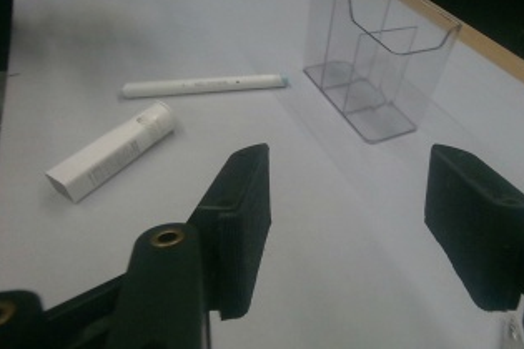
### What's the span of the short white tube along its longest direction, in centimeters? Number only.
8.7

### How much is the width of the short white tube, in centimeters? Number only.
2.4

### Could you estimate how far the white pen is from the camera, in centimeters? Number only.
32.3

